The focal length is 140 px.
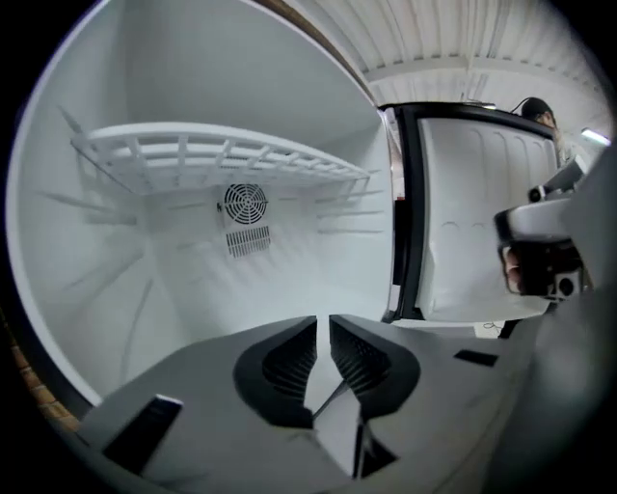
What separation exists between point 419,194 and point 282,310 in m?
0.377

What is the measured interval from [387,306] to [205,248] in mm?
374

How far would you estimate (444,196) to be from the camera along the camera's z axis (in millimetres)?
198

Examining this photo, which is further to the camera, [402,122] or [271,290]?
[271,290]

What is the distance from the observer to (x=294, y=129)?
233 mm

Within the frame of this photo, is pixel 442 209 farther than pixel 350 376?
Yes

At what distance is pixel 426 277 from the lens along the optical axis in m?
0.236

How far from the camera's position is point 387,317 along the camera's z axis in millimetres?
304

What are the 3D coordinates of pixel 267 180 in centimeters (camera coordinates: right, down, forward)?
(-8.7, -10.5, 23.0)

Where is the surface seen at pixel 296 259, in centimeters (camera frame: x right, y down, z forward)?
(-5.4, 4.1, 35.4)

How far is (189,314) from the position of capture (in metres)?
0.178

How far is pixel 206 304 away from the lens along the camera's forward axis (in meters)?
0.203

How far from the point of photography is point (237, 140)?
80 millimetres

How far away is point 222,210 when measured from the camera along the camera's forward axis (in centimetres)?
21.1

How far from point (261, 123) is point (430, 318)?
48.4 centimetres

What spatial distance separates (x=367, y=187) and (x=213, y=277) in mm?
324

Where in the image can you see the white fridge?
(174, 279)
